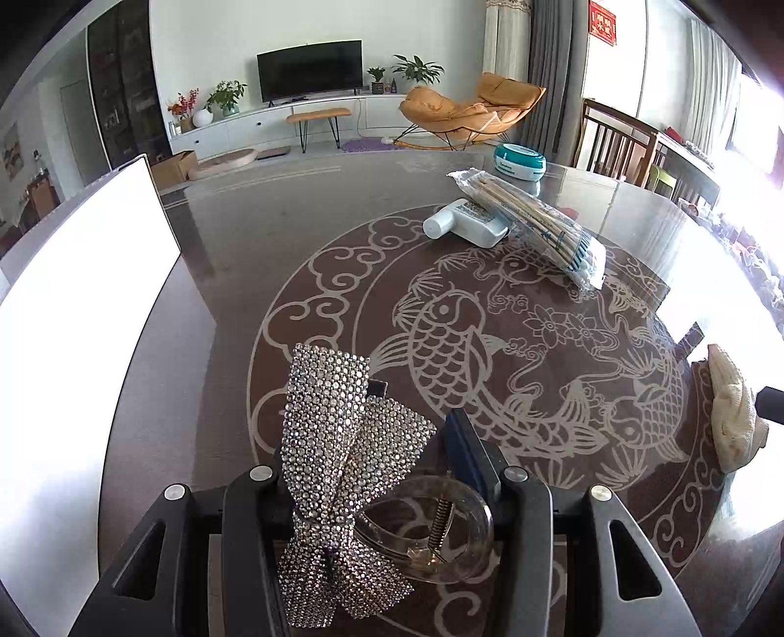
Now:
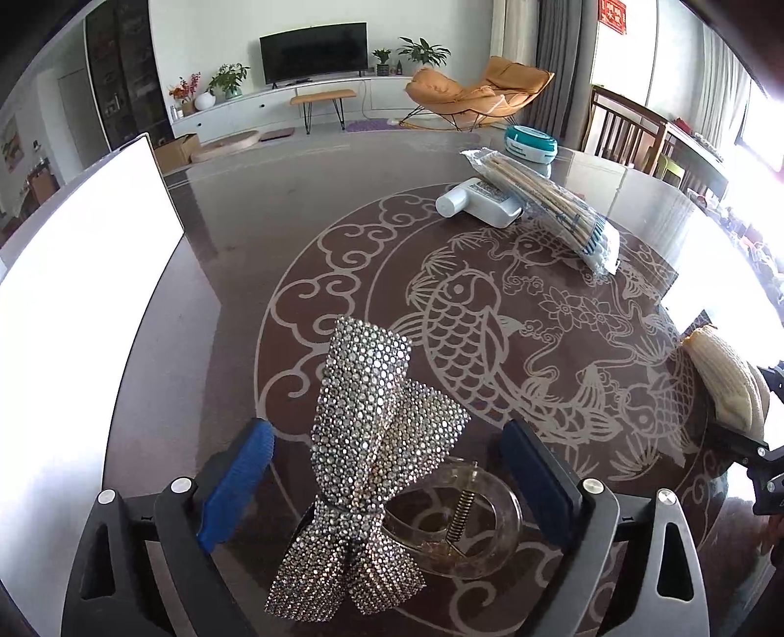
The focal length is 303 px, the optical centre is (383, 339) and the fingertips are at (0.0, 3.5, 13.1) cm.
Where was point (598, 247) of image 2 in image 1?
[583, 263]
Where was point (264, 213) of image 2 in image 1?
[258, 235]
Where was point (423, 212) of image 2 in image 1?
[411, 234]
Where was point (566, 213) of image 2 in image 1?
[551, 231]
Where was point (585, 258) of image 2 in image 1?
[570, 275]
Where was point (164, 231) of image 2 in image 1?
[161, 251]
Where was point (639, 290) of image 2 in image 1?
[626, 304]
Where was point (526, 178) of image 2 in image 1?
[513, 197]
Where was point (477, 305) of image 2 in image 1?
[462, 325]
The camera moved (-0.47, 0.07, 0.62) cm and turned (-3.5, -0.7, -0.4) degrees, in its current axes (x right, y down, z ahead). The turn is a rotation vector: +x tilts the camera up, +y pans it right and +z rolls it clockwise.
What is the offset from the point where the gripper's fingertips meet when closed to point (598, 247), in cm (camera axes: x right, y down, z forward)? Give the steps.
In image 1: (583, 263)
Lens distortion: too large to triangulate
Depth ≈ 16.3 cm
Right of the camera ≈ 14.8 cm
Down from the camera ≈ -6.3 cm
From the fingertips = (right, down, depth) - fingertips = (14.8, -6.3, 16.3) - (0.0, 3.5, 13.1) = (14.8, -9.8, 3.2) cm
Would closing now pinch that exact spot? no
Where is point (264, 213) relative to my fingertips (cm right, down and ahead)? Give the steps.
In image 1: (258, 235)
Lens distortion: too large to triangulate
Depth ≈ 22.5 cm
Right of the camera ≈ -10.0 cm
Down from the camera ≈ -10.6 cm
From the fingertips = (right, down, depth) - fingertips = (-10.0, -10.6, 22.5) - (0.0, 3.5, 13.1) = (-10.0, -14.1, 9.4) cm
Would closing now pinch that exact spot? no
